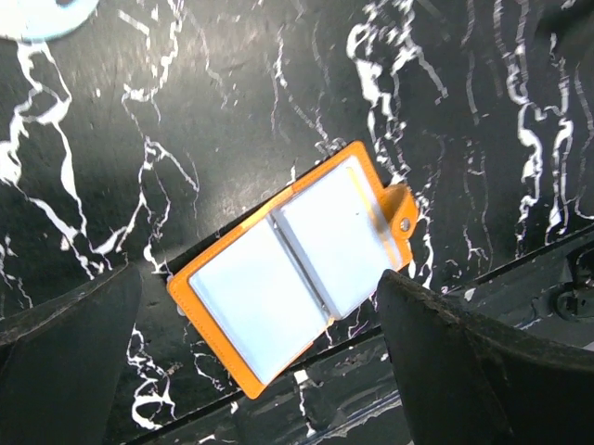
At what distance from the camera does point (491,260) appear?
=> 36.0 centimetres.
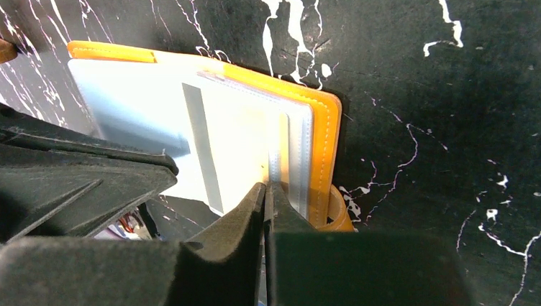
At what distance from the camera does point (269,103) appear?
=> 12.7 centimetres.
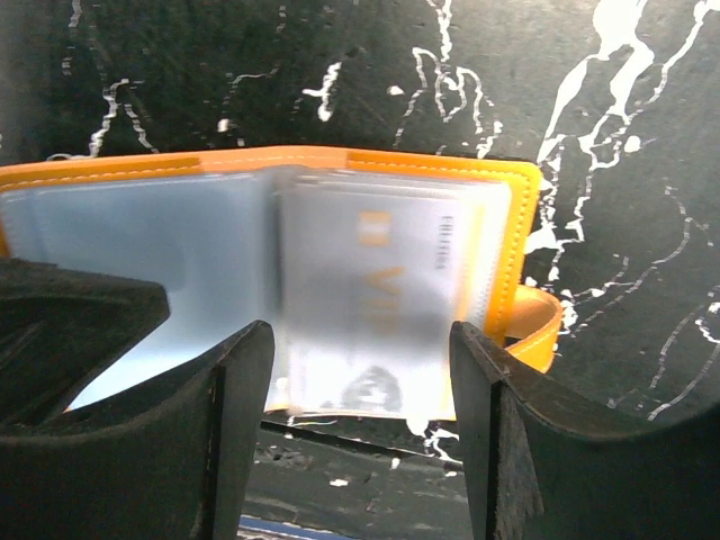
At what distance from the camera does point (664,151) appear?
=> 14.1 centimetres.
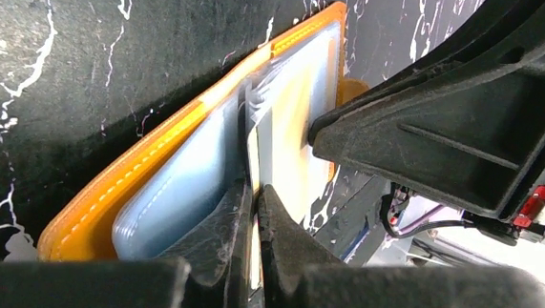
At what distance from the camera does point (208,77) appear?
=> 12.6 centimetres.
